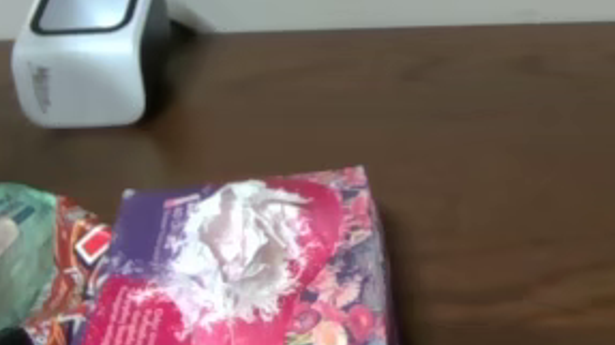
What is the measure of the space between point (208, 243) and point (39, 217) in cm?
11.2

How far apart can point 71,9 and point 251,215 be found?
27.5 centimetres

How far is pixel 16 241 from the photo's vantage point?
34.4cm

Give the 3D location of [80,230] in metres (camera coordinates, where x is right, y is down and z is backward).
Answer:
(-0.108, 0.027, -0.348)

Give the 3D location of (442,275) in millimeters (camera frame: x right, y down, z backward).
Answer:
(68, 51, -345)

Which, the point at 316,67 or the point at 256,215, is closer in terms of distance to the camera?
the point at 256,215

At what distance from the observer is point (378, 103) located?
0.494m

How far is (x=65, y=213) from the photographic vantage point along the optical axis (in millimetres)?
358

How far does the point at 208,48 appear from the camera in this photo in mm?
598

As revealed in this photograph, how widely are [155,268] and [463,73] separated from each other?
0.317m

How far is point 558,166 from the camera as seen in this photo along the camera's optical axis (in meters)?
0.410

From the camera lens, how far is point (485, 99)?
0.482 m

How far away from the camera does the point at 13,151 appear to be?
488mm

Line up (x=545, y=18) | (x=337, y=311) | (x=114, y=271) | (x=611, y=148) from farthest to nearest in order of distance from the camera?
1. (x=545, y=18)
2. (x=611, y=148)
3. (x=114, y=271)
4. (x=337, y=311)

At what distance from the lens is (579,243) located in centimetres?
35.3

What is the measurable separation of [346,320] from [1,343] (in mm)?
171

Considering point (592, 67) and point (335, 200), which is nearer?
point (335, 200)

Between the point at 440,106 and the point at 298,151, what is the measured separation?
10.8 centimetres

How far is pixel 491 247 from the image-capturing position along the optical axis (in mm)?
357

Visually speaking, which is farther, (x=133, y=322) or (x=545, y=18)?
(x=545, y=18)

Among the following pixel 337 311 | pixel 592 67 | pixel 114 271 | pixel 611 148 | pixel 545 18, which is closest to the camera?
pixel 337 311

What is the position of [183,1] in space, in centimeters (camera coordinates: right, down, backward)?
(-10.5, -14.8, -60.5)

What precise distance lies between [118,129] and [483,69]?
269mm
